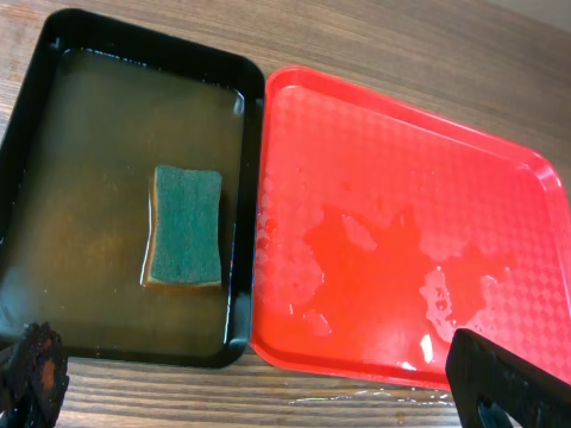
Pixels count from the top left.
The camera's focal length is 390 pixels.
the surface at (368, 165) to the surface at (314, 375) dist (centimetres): 21.8
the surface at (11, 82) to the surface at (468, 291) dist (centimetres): 46.7
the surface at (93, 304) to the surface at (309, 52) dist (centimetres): 35.0
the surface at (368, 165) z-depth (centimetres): 41.7
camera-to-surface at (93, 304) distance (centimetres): 26.8
